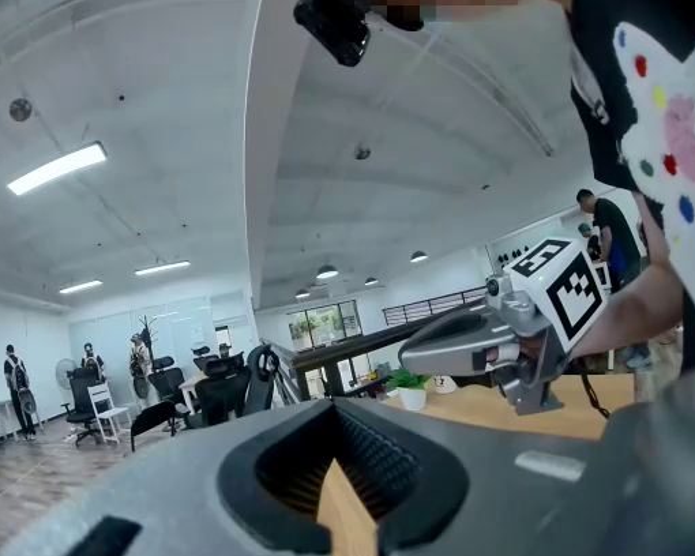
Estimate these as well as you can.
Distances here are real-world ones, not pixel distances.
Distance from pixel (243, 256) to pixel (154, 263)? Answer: I get 2.48 m.
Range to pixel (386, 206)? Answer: It's roughly 5.29 m from the lens.
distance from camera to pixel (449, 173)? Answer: That's 4.47 m.
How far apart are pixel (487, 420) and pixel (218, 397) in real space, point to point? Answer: approx 1.70 m
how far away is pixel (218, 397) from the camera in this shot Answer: Somewhere near 1.25 m.
